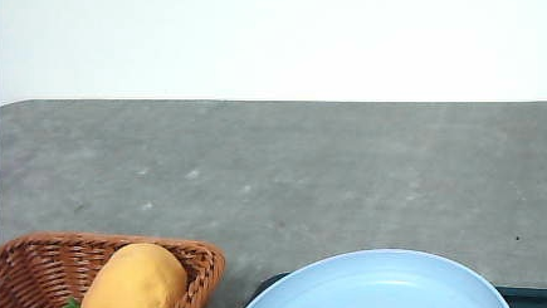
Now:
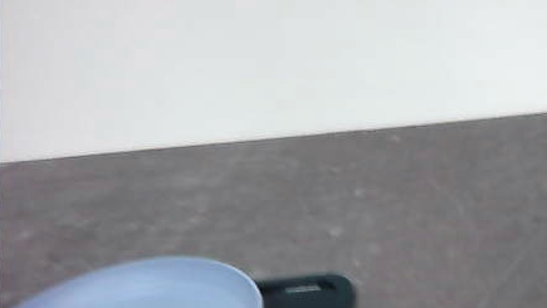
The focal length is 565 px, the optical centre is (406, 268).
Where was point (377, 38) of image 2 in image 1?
out of view
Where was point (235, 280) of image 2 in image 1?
[478, 288]
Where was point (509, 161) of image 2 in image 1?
out of view
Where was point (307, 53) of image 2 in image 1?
[532, 14]
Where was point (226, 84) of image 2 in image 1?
[438, 41]
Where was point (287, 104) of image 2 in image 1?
[497, 68]
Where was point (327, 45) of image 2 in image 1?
out of view
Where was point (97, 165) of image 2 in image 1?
[300, 114]
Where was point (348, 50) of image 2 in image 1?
out of view
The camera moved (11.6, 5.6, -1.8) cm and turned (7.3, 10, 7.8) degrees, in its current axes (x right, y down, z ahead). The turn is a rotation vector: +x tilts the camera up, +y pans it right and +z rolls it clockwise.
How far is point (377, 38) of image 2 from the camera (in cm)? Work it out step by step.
In image 1: out of view, so can't triangulate
Depth ≈ 70.9 cm
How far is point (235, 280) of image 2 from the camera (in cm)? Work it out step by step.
In image 1: (478, 288)
Lens distortion: small
Without the rotation = (478, 288) rotated by (-7.3, -10, -7.8) degrees = (386, 357)
Disparity in x = 386 - 235 = 151 px
Pixels from centre = 386 - 406 = -20 px
Depth = (focal length × move right - pixels from centre × move ahead) / disparity = (565 × 11.6 - (-20) × (-1.8)) / 151 = (6554 - 36) / 151 = 6518 / 151 = 43.2 cm
